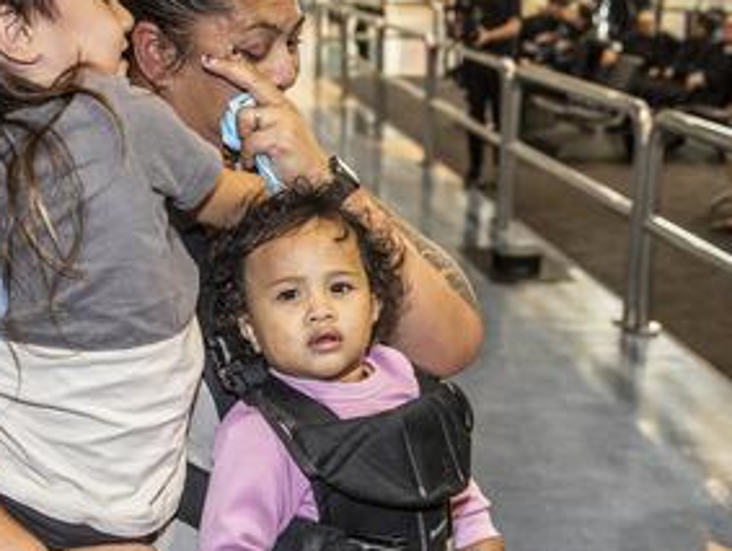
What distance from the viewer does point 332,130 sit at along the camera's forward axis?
12214 mm

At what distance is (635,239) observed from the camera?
5473mm

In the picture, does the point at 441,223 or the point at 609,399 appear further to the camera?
the point at 441,223

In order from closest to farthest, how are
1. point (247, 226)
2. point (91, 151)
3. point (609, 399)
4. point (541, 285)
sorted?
point (91, 151)
point (247, 226)
point (609, 399)
point (541, 285)

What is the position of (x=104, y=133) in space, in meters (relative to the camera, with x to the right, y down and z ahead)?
(-0.25, -0.13, 1.23)

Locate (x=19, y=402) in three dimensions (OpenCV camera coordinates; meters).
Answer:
(-0.33, 0.12, 1.24)

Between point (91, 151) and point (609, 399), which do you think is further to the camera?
point (609, 399)

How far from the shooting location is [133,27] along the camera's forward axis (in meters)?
1.47

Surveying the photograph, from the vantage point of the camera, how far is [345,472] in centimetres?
130

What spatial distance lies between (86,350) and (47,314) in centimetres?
5

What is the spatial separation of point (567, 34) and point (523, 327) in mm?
8705

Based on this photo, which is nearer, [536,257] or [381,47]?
[536,257]

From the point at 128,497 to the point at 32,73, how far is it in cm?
43

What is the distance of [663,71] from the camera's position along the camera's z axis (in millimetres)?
12839

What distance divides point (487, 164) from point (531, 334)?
5.24 m

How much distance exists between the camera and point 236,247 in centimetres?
147

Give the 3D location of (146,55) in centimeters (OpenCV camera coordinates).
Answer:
(-26, -26, 152)

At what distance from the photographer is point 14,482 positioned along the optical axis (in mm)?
1275

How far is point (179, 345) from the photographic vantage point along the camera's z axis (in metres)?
1.28

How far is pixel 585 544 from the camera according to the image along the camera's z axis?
3.60 metres

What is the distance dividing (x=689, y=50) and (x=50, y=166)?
11846 millimetres

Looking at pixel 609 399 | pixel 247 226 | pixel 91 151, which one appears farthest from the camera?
pixel 609 399

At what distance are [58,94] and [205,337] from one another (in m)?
0.32
